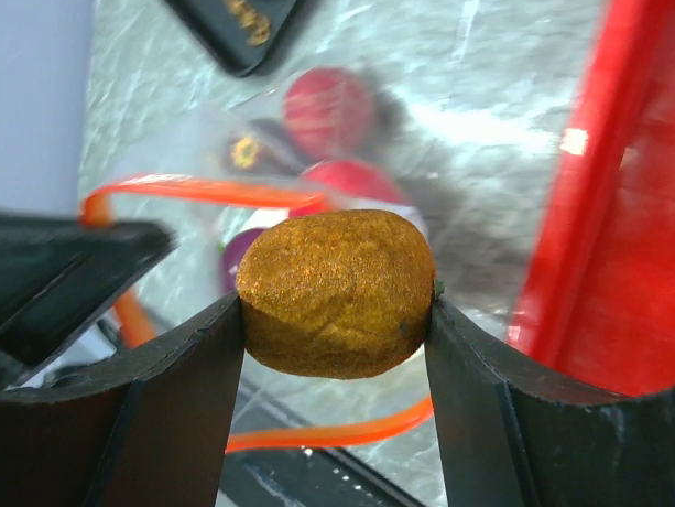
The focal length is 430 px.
### is the surface at [20, 201] more distant from the lens than the surface at [497, 486]
yes

### is the surface at [111, 171] more distant from the lens than the surface at [385, 467]
yes

### is the surface at [154, 343] more distant from the lens than the surface at [303, 402]
no

